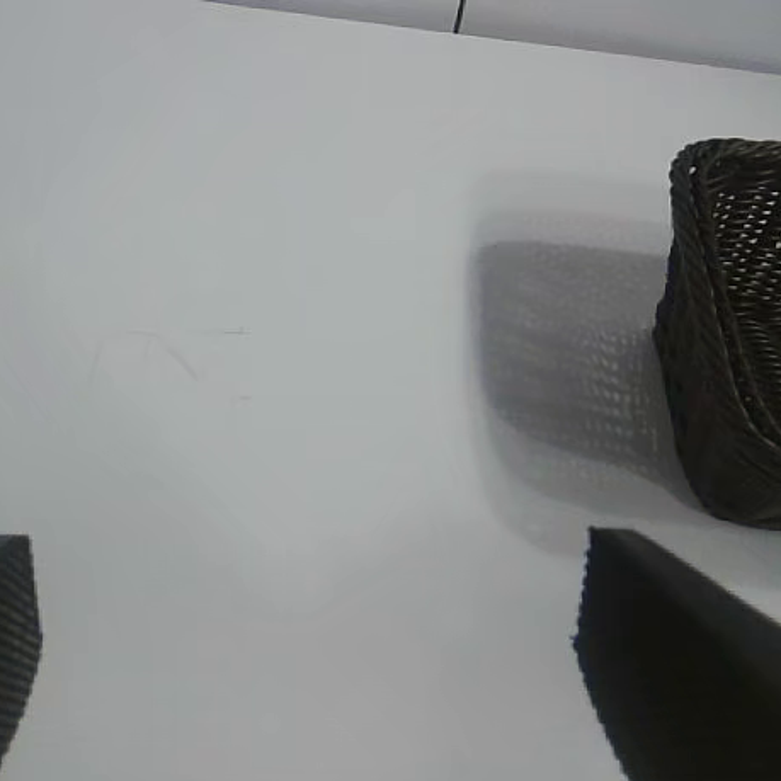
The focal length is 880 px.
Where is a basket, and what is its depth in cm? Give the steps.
Pixel: (766, 341)
Edges: (752, 140), (752, 526)
Size in the image = 526 − 140 = 386 px
Actual size ≈ 19.5 cm
Depth = focal length × actual size ÷ size in the image = 880 × 19.5 ÷ 386 = 44.5 cm
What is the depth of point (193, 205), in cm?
51.0
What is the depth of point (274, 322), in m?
0.462
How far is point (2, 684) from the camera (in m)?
0.108
